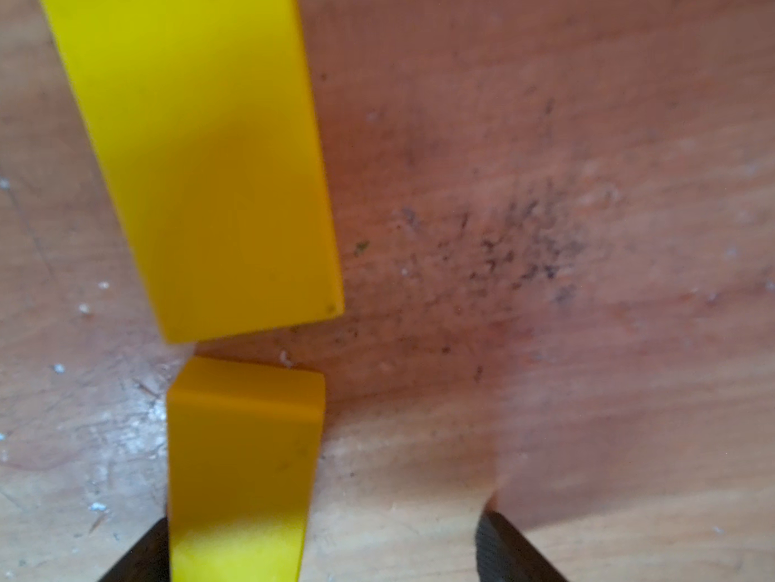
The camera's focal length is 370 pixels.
- the small yellow rectangular block depth value (inches): 2.9
- sideways alignment to the small yellow rectangular block (inches): 0.7 to the left
